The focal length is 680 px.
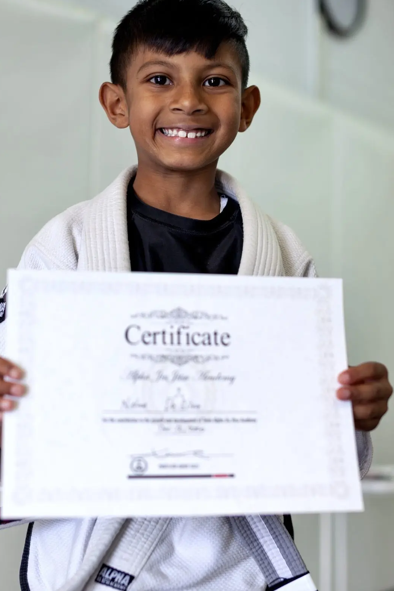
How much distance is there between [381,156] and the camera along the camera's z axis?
2.60m

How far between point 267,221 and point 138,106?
0.25 metres

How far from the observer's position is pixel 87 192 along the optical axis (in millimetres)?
1666

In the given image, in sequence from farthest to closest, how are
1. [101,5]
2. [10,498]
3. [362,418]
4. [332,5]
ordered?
[332,5], [101,5], [362,418], [10,498]

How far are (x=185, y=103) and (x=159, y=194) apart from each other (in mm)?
149

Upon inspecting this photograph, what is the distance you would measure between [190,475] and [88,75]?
1.24 m

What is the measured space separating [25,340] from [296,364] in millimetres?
288

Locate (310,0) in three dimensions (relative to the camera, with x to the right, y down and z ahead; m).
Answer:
(0.45, -1.17, 2.68)

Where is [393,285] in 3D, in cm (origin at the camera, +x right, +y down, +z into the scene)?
(77, -4, 269)

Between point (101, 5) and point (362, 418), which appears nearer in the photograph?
point (362, 418)

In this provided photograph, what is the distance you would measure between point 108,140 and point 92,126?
0.05m

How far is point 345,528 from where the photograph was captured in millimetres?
2570

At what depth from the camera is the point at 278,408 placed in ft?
2.39

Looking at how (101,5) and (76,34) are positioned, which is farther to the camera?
(101,5)

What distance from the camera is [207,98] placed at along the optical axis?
3.11 ft

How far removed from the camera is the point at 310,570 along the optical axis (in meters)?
2.40

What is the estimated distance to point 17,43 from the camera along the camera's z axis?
5.07 feet

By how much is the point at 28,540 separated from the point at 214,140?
0.59 meters

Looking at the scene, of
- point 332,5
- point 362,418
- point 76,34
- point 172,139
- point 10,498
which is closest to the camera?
point 10,498

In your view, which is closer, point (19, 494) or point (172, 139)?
point (19, 494)

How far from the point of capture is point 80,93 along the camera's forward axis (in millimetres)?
1661

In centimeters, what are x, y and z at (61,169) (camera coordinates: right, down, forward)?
(-32, -30, 162)

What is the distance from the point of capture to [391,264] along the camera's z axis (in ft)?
8.81
